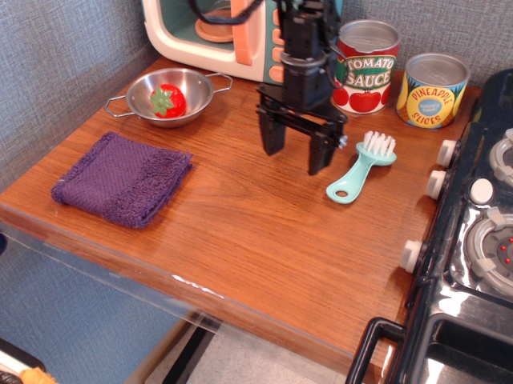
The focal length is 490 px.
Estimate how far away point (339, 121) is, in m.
0.426
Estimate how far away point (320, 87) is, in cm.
44.4
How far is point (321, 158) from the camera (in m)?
0.452
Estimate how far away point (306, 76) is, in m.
0.424
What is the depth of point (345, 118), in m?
0.427
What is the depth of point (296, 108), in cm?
44.6
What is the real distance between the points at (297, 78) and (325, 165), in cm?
9.2
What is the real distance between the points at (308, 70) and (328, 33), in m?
0.035
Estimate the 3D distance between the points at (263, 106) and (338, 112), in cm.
8.0
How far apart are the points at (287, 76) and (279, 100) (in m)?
0.029
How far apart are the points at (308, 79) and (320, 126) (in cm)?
4.8
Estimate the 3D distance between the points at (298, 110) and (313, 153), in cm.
4.2
